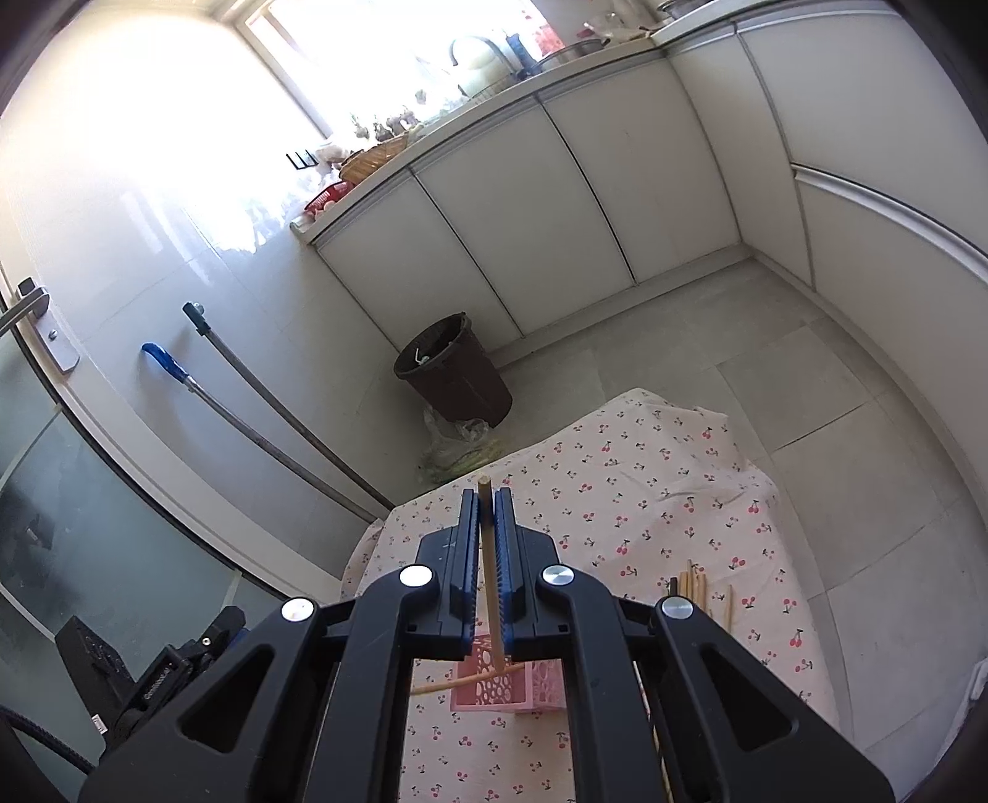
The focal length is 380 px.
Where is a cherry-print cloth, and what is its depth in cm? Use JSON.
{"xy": [646, 486], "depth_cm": 40.9}
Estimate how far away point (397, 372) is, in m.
1.041
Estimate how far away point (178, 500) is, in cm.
38.7
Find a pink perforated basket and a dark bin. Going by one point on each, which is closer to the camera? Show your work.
Pink perforated basket: at (533, 687), depth ~ 23.8 cm
Dark bin: at (457, 380), depth ~ 100.8 cm
Compare the depths: 23.8 < 100.8
Closer: pink perforated basket
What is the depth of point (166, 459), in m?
0.393
